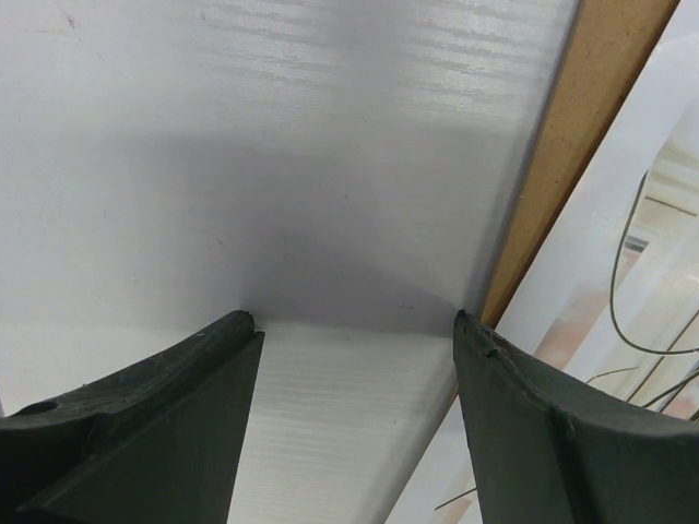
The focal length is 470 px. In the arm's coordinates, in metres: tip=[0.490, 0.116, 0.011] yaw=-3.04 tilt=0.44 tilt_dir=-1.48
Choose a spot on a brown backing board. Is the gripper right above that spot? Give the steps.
Brown backing board: pixel (620, 26)
Where the gripper would land: (352, 321)
Error right in the picture: about 0.064 m
Error up in the picture: about 0.084 m
Picture right, in the arm's axes = (cos(yaw), sin(yaw)) = (cos(-3.04), sin(-3.04)) = (-0.995, -0.101)
Picture up, in the arm's axes = (-sin(yaw), cos(yaw)) = (0.101, -0.995)
Move = error right * picture right + error up * picture up = 0.064 * (-0.995, -0.101) + 0.084 * (0.101, -0.995) = (-0.055, -0.090) m
New position = tip + move = (0.490, 0.116) + (-0.055, -0.090) = (0.435, 0.026) m
Distance to move = sqrt((-0.055)^2 + (-0.090)^2) = 0.105 m
Lined up (within 0.02 m)? 0.105 >= 0.02, so no
